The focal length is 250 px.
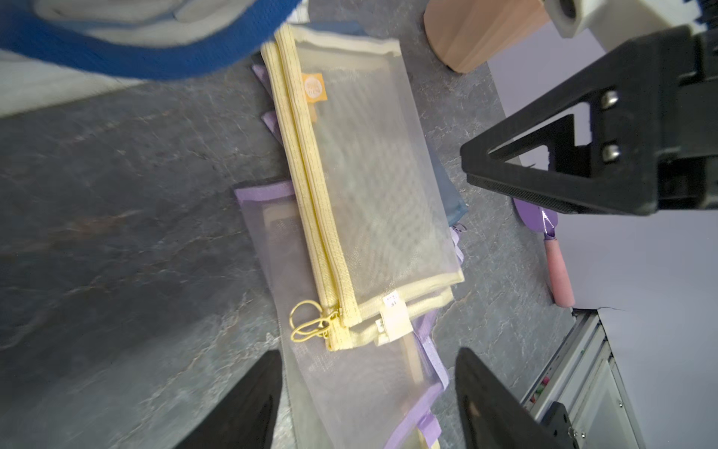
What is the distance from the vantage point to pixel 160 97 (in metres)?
0.173

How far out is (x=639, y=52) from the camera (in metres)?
0.088

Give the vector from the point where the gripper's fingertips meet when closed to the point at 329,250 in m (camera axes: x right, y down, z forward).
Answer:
(-0.023, -0.031, 0.087)

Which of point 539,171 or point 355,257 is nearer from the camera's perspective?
point 539,171

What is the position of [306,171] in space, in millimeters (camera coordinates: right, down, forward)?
(-39, -33, 181)

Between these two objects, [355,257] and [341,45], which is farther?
[341,45]

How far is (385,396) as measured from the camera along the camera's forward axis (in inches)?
8.50

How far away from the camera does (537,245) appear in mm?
398

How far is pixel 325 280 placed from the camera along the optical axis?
0.599 ft

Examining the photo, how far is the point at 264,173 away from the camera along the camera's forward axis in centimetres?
20.0

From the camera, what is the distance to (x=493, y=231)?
1.135ft

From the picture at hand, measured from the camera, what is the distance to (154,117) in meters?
0.169

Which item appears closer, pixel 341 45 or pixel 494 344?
pixel 341 45

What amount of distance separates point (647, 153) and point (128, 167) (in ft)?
0.846

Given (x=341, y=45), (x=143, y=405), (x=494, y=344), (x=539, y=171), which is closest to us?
(x=539, y=171)

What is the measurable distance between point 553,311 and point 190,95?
1.682ft

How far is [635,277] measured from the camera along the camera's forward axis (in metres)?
0.409

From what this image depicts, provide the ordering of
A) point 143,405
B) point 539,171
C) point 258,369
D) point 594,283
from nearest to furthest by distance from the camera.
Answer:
point 258,369 < point 539,171 < point 143,405 < point 594,283

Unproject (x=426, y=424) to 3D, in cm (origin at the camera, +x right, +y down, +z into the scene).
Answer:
(5.9, 17.2, 22.8)

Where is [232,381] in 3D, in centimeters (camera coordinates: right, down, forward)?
(-8.4, 9.7, 16.3)

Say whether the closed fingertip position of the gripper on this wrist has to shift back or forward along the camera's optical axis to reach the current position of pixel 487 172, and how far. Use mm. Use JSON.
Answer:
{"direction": "forward", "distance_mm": 35}

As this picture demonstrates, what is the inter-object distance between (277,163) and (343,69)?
0.097m

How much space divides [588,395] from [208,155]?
58.1 centimetres

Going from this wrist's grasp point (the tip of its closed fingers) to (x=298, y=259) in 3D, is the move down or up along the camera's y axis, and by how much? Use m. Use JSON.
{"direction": "up", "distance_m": 0.023}

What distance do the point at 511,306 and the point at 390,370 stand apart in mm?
205

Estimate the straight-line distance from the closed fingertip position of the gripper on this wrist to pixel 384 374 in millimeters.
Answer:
145

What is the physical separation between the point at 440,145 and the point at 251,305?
0.273 metres
